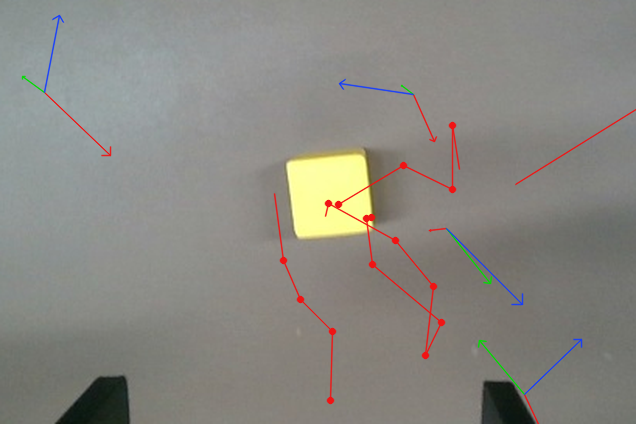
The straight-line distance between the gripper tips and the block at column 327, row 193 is 21.6 cm.
